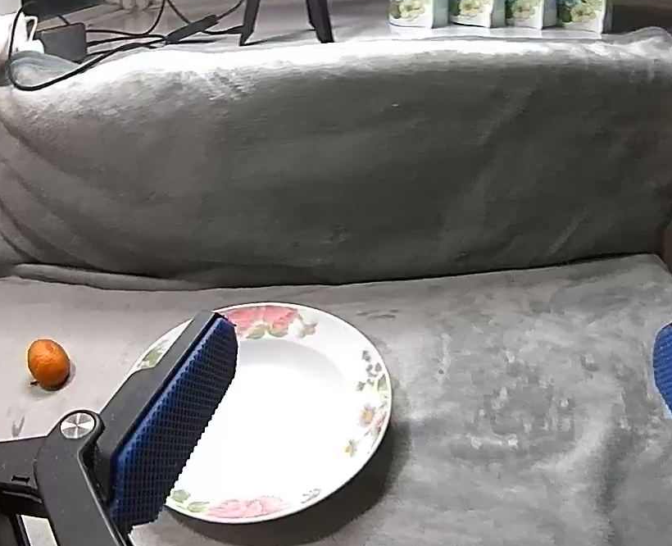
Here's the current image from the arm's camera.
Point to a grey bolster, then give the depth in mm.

[299, 151], 374 mm

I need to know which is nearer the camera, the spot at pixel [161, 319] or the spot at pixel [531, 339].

The spot at pixel [531, 339] is the nearer one.

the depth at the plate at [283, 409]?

333 mm.

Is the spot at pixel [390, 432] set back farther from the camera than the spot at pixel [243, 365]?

no

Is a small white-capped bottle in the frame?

no

